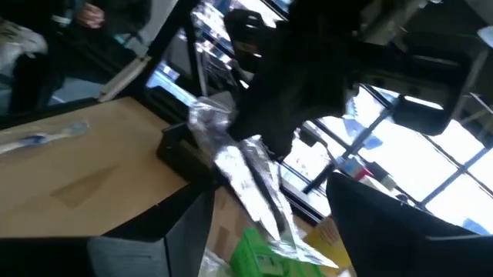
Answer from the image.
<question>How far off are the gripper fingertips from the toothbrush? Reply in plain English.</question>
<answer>The toothbrush is located 13.9 inches from the end effector's fingertips.</answer>
